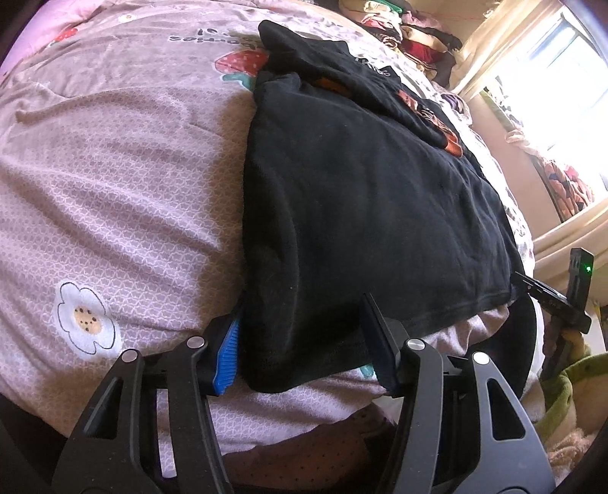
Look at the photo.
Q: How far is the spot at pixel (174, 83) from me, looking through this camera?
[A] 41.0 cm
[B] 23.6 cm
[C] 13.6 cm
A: C
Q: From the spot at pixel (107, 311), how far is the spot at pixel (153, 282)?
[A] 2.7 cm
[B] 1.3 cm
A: A
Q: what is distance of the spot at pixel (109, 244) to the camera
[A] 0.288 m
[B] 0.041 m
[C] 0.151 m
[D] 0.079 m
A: D
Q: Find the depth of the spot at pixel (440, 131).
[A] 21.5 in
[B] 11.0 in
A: B
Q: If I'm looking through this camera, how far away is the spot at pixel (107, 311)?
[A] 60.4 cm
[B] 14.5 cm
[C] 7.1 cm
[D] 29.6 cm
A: C
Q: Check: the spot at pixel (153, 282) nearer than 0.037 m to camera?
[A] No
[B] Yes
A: A
